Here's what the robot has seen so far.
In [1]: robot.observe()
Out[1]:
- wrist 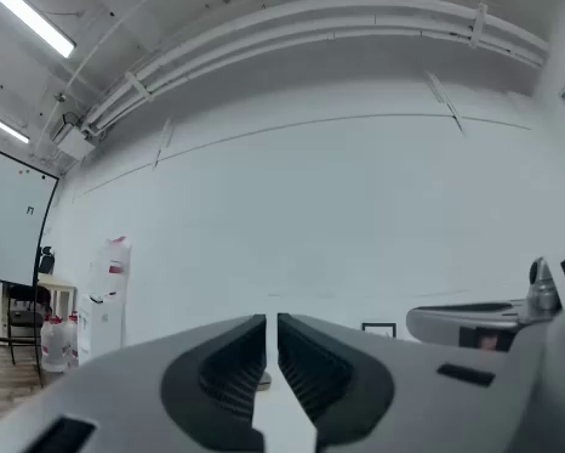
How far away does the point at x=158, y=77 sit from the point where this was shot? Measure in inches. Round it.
46
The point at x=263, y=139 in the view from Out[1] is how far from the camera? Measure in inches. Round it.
47
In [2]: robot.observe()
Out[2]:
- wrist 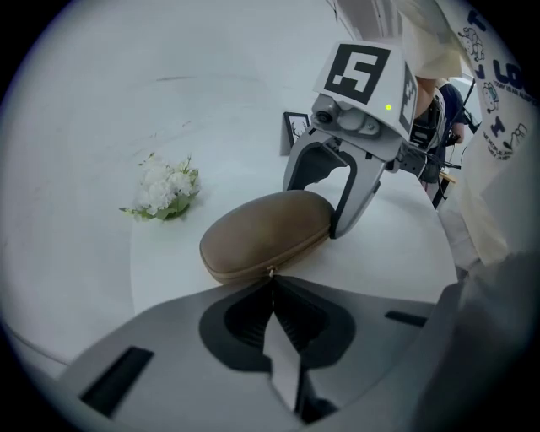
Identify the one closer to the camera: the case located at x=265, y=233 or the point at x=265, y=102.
case located at x=265, y=233
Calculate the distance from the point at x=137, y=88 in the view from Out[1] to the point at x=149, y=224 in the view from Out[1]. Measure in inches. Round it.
51
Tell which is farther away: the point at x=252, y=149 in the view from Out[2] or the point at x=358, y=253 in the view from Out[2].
point at x=252, y=149 in the view from Out[2]
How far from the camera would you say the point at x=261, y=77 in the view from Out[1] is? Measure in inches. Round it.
55
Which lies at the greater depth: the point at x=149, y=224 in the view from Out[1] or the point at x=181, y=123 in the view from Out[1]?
point at x=181, y=123 in the view from Out[1]
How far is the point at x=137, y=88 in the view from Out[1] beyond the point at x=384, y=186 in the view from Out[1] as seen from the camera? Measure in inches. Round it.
10
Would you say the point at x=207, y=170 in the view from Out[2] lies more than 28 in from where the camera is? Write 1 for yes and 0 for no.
0
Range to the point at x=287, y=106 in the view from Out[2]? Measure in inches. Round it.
18
